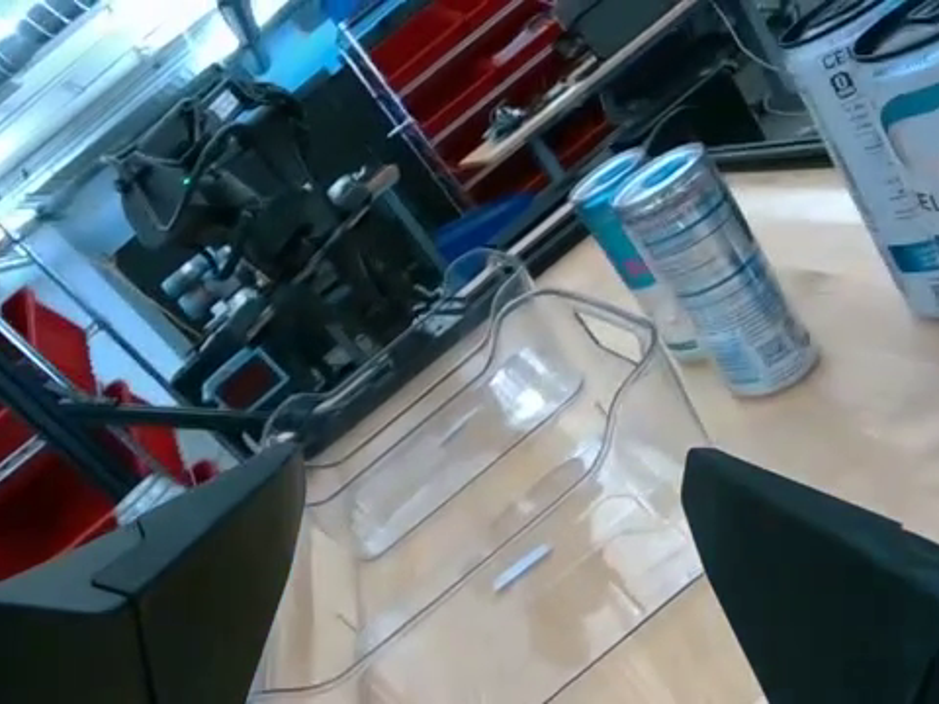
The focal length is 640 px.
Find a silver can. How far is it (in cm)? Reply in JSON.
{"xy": [675, 206], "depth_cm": 30.6}
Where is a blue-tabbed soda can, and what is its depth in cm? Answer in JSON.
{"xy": [597, 188], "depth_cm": 37.7}
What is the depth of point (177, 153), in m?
0.55
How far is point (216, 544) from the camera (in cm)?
7.3
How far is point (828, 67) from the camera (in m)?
0.26
